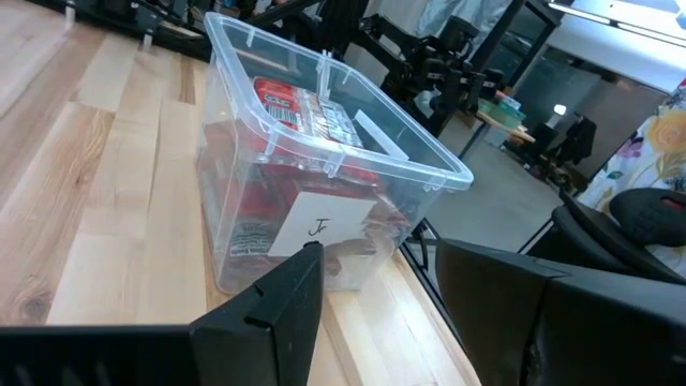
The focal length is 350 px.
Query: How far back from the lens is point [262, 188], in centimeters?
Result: 22.5 cm
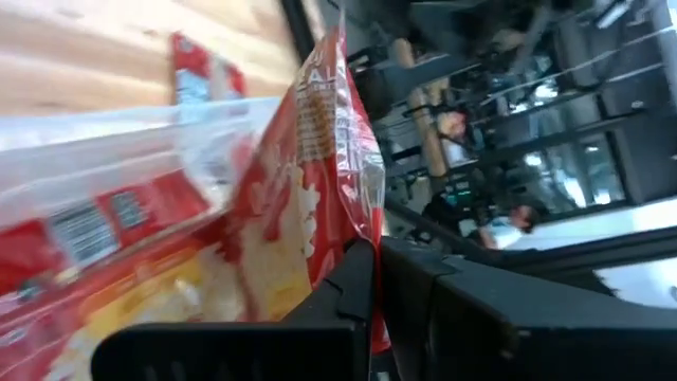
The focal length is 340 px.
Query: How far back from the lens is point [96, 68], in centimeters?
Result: 31.9 cm
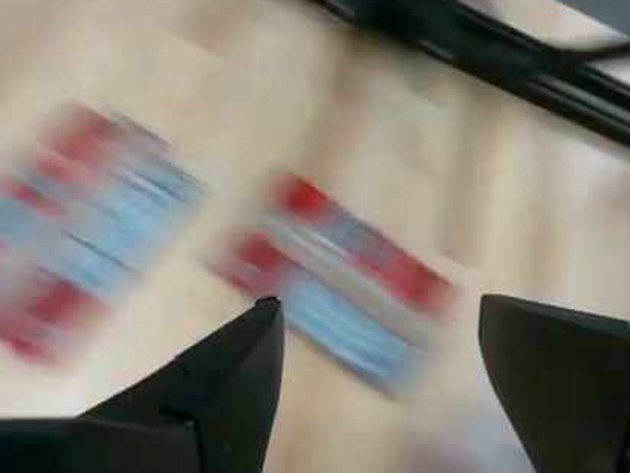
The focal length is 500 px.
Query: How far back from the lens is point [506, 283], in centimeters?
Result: 42.2 cm
